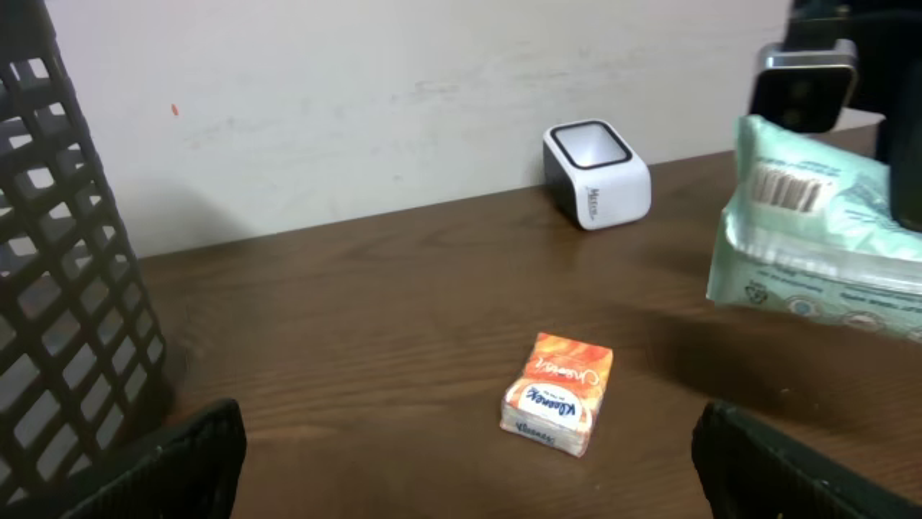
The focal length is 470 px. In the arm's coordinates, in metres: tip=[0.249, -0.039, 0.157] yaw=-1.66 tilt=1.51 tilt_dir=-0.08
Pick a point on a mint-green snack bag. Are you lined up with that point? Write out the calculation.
Mint-green snack bag: at (817, 260)
Going straight down, the gripper lands: below the picture
Offset right in the picture ≈ 0.136 m
Offset up in the picture ≈ 0.092 m
Picture right, in the arm's axes = (cos(yaw), sin(yaw)) = (cos(-1.66), sin(-1.66)) = (-0.089, -0.996)
Picture up, in the arm's axes = (-sin(yaw), cos(yaw)) = (0.996, -0.089)
Move = offset right × picture right + offset up × picture up = 0.136 × (-0.089, -0.996) + 0.092 × (0.996, -0.089) = (0.080, -0.144) m
New position = tip + move = (0.249, -0.039) + (0.080, -0.144) = (0.329, -0.183) m
Length of the move = √(0.080² + (-0.144)²) = 0.165 m
Lined up (within 0.02 m)? 0.165 ≥ 0.02, so no
